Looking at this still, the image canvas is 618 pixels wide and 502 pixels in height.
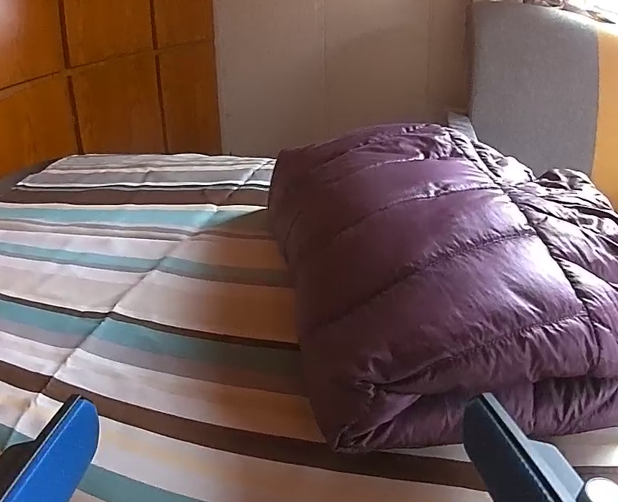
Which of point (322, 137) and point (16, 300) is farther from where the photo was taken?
point (322, 137)

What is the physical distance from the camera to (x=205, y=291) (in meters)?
0.364

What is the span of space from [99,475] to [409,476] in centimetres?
17.2

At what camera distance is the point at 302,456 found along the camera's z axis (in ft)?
0.739

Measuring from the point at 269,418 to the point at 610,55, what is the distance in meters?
1.274

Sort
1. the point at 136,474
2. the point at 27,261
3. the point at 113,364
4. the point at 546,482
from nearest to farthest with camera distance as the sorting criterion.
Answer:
the point at 546,482, the point at 136,474, the point at 113,364, the point at 27,261

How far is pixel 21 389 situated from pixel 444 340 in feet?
0.927

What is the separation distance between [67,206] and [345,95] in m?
1.188

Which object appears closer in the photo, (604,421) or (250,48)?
(604,421)

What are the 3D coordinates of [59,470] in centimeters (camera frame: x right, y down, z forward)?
(-5.5, 4.8, 7.8)

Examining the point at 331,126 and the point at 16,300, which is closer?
the point at 16,300

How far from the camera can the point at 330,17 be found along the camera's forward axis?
1.412 metres

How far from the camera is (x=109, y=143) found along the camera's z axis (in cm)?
115.0

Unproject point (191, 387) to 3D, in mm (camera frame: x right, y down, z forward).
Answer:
(-76, 88, 270)

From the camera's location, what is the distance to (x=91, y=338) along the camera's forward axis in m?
0.309

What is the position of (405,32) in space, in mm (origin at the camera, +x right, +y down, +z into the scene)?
(336, -739, 1349)

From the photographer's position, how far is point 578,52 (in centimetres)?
95.8

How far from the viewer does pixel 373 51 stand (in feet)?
4.653

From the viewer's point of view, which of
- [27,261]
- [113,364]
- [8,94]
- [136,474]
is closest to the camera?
[136,474]

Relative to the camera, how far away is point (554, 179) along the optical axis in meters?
0.333

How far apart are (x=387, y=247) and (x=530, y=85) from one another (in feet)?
3.370

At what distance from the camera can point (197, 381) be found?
0.275 meters

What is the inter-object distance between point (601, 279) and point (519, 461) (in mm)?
214
